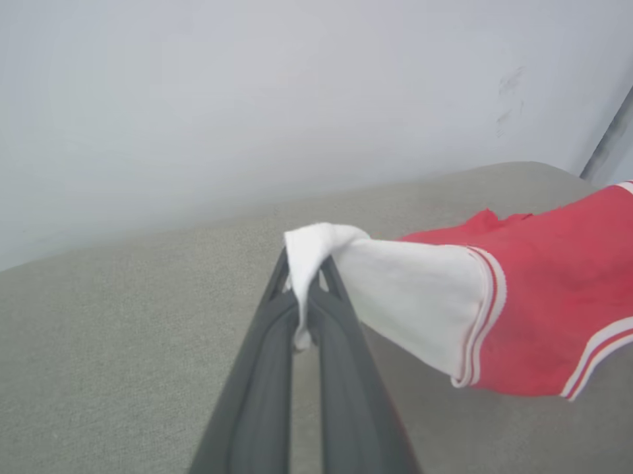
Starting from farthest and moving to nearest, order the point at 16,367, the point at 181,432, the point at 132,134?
the point at 132,134, the point at 16,367, the point at 181,432

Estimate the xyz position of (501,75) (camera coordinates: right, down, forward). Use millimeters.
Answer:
(433, -380, 728)

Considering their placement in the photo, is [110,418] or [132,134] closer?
[110,418]

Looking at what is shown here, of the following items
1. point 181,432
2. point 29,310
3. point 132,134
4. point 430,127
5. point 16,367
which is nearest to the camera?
point 181,432

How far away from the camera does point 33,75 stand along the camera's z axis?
1.460 feet

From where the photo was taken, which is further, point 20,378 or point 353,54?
point 353,54

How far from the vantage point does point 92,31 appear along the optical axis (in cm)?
43.8

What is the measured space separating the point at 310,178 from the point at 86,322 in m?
0.50

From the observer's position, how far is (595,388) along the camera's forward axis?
315 mm

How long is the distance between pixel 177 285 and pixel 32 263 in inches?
9.58

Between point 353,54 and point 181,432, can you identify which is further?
point 353,54

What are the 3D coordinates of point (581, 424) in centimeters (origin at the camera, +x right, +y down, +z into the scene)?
(24.9, 17.7, 29.3)

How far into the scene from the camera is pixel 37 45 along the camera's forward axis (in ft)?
1.40

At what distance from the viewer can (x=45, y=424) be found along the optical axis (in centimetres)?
28.1

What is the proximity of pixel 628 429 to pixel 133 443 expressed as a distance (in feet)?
1.49

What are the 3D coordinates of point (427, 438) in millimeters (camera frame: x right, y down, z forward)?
(97, 177, 282)

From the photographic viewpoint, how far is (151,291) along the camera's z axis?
1.292 feet

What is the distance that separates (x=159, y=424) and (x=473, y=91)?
84.3cm

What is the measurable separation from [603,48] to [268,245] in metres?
1.02

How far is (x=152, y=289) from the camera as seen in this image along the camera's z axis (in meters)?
0.40

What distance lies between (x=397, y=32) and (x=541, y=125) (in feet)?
1.87

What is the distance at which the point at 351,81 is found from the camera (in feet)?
2.02

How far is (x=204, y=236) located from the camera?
479 mm
